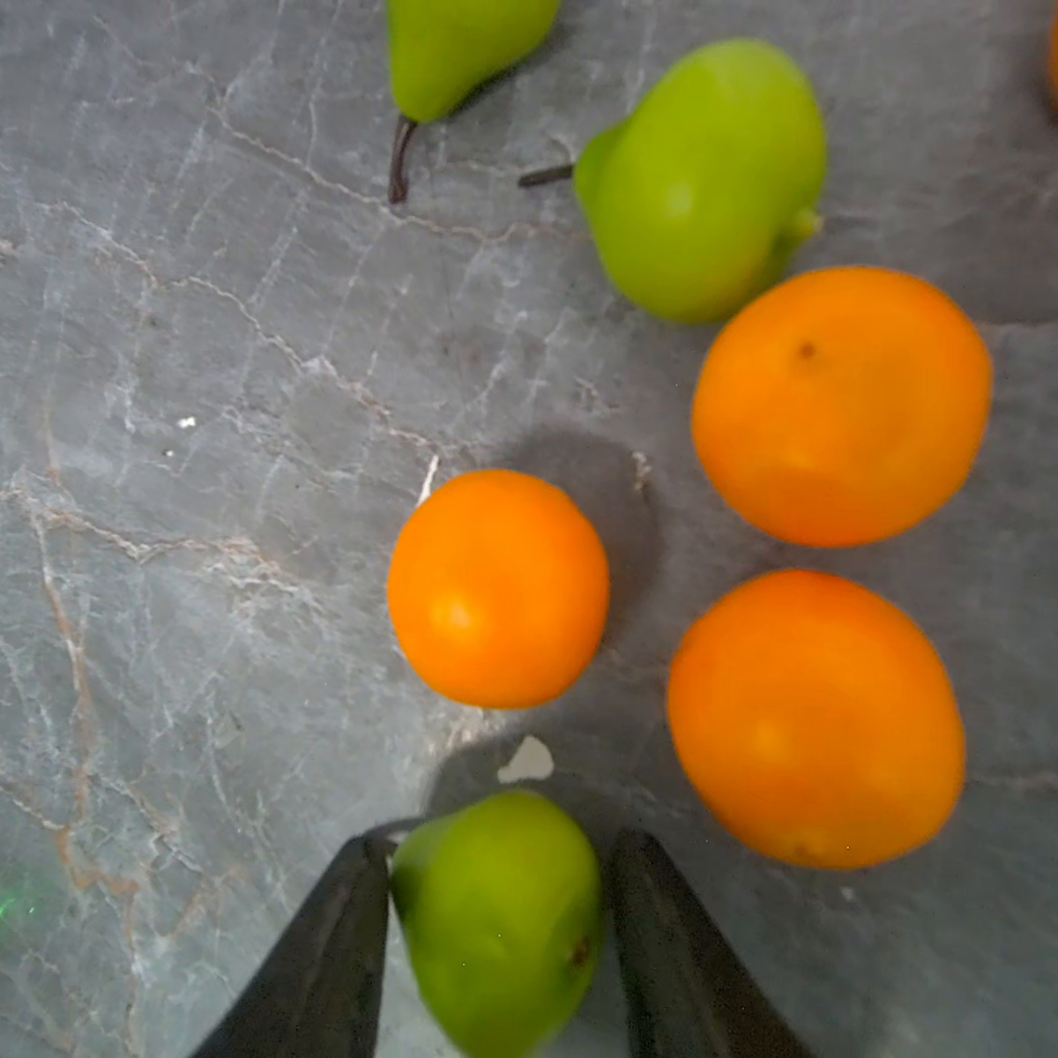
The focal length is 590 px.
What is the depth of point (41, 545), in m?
0.143
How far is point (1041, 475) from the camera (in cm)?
8.2
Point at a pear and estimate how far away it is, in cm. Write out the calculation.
Location: (497, 927)
Endpoints: (408, 952), (603, 901)
Size in pixels = √((603 - 408)² + (952 - 901)²) = 202 px
Real size ≈ 2.8 cm
Depth = focal length · real size / size in pixels = 590 · 2.8 / 202 = 8.2 cm
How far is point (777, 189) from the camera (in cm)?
7.2
